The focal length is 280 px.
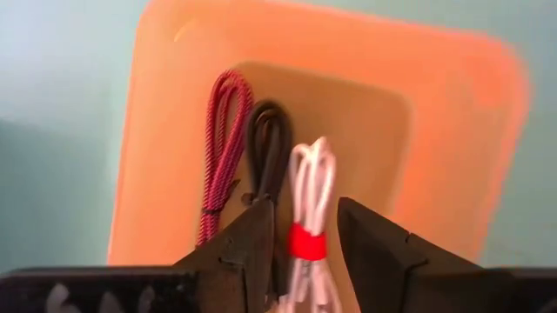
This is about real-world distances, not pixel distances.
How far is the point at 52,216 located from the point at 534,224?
30.1 centimetres

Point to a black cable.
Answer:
(267, 152)

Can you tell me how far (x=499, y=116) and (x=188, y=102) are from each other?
184 millimetres

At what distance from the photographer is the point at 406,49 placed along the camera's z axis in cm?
16.2

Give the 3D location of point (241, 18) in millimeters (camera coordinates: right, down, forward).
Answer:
(-24, -83, 166)

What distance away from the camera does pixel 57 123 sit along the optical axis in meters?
0.179

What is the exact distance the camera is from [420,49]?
0.530ft

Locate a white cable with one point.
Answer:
[311, 188]

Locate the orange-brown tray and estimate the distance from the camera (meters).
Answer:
(452, 149), 0.165 meters

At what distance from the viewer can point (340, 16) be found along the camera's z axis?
6.41 inches

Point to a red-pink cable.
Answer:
[221,149]

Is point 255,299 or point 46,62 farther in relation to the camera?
point 46,62

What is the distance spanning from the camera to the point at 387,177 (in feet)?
0.551

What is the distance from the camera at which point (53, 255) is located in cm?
18.6

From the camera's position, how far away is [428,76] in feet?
0.533

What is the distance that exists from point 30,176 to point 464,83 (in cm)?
27.6

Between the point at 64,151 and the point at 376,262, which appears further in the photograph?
the point at 64,151

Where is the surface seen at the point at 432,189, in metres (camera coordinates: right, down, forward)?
(0.090, 0.018, 0.167)

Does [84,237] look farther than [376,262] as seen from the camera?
Yes

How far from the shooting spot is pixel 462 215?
6.58 inches

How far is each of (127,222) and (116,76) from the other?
3.66 inches
